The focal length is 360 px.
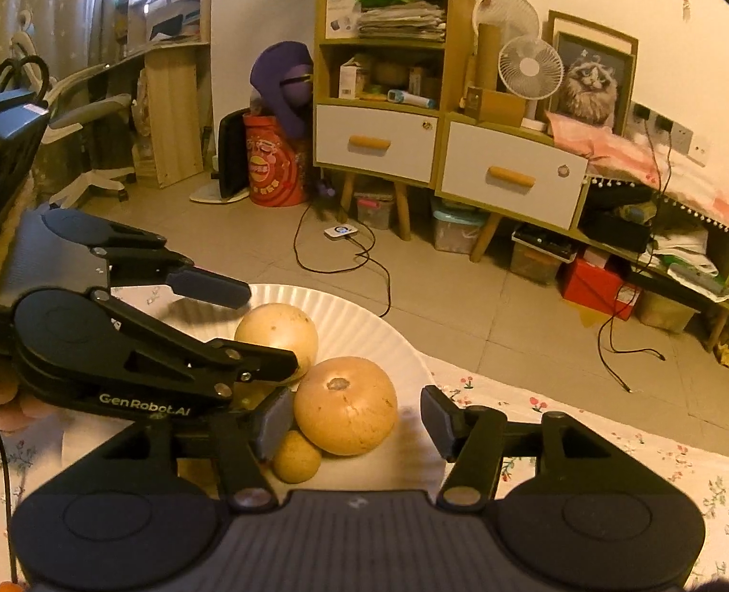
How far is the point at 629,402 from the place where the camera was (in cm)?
60.0

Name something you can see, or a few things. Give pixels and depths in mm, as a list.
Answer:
- white paper plate [359, 321]: 228 mm
- pale yellow fruit [276, 333]: 195 mm
- orange-tan fruit [345, 405]: 156 mm
- floral cloth [639, 450]: 183 mm

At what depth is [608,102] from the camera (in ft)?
2.441

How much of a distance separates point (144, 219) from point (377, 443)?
139.8cm

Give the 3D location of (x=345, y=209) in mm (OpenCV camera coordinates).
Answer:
(-62, -281, 1123)

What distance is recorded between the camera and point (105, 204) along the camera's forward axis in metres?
1.340

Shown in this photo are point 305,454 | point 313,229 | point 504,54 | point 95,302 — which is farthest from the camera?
point 313,229

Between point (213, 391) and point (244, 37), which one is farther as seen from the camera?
point (244, 37)

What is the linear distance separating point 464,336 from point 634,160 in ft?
2.062

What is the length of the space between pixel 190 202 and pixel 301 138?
55.3cm

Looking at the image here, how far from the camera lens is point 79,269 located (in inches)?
4.64

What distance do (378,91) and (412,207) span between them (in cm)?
37.9

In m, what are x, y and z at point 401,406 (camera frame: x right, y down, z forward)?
(0.020, 0.059, 0.185)

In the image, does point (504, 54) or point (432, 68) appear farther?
point (432, 68)

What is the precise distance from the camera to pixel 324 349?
0.740 feet

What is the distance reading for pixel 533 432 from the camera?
0.276ft

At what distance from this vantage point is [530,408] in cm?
21.9

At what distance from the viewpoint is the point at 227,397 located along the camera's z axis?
122mm
